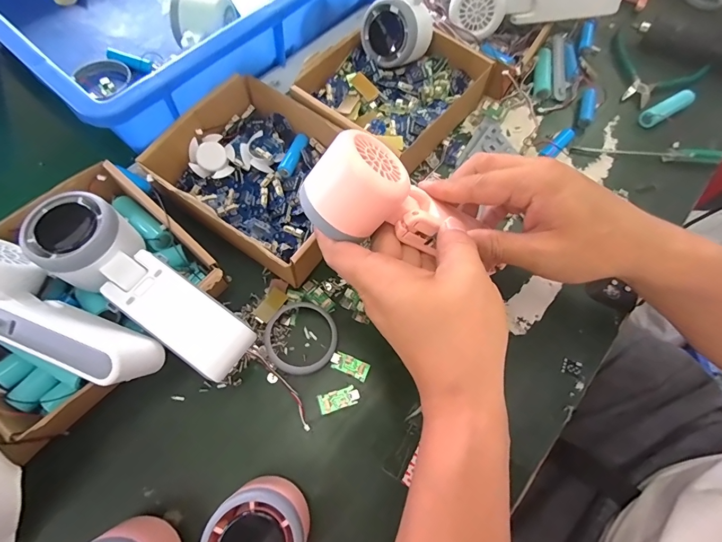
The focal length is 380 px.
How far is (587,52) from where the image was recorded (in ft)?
1.53

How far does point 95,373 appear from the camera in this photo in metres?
0.22

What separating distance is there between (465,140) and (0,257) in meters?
0.41

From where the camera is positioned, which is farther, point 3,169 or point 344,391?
point 3,169

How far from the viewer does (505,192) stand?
0.25m

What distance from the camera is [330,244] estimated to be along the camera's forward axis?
0.821 feet

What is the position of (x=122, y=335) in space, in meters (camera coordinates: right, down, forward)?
(-0.152, 0.041, 0.241)

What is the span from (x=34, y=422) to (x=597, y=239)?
388 mm

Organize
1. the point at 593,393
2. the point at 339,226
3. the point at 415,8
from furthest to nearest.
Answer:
1. the point at 593,393
2. the point at 415,8
3. the point at 339,226

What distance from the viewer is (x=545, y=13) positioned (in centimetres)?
40.2

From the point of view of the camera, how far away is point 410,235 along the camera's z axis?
0.883 ft

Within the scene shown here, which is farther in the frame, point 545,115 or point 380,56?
point 545,115

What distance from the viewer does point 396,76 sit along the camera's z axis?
39.5 cm

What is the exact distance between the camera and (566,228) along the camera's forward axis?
240mm

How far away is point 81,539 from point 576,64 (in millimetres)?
664

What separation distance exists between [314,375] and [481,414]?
150 millimetres

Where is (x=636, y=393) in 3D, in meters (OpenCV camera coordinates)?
(0.336, 0.149, 0.461)

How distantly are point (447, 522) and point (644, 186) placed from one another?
392 millimetres

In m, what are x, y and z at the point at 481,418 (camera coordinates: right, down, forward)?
(0.063, 0.077, 0.199)

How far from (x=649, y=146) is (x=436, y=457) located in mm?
430

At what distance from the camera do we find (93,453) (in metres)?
0.31

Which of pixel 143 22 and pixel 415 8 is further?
pixel 143 22

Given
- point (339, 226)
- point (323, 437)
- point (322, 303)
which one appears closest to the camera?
point (339, 226)
